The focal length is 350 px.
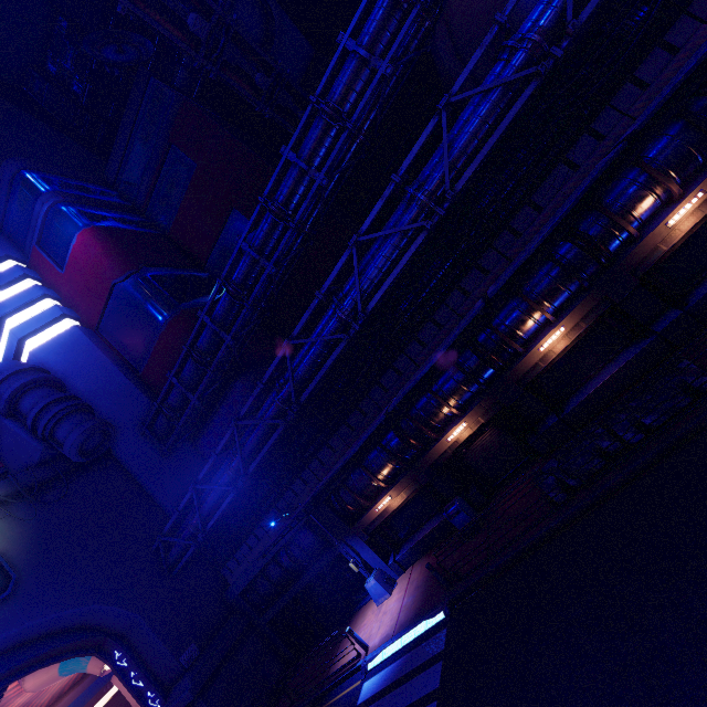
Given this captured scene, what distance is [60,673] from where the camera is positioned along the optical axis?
22.8m

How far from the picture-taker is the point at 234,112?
1927 inches

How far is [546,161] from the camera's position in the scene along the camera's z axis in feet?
41.6

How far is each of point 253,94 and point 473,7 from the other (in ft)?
43.5

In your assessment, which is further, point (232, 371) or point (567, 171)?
point (232, 371)

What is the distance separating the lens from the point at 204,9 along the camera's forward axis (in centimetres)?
1664

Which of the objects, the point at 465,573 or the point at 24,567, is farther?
the point at 24,567

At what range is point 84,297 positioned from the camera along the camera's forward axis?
89.5 ft

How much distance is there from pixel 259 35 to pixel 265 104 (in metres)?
12.6

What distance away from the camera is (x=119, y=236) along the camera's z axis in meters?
27.9

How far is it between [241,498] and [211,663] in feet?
26.8

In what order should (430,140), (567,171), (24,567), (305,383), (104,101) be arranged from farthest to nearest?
(104,101), (430,140), (24,567), (305,383), (567,171)

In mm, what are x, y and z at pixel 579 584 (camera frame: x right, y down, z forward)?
(5142, 5268, 8047)

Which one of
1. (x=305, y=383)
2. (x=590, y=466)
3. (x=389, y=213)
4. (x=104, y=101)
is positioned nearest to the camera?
(x=590, y=466)

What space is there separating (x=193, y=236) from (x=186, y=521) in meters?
23.8

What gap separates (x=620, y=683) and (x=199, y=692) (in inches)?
785

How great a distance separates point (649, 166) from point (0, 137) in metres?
66.7

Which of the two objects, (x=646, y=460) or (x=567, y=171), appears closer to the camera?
(x=646, y=460)

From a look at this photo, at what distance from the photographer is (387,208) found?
3538 cm

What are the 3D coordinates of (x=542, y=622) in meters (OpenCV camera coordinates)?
(4.36, 6.19, 8.13)

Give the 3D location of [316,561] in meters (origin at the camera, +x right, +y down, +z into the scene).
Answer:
(-1.96, 11.03, 18.72)

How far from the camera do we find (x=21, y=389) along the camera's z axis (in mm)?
21156

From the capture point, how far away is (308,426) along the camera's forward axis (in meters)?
17.2
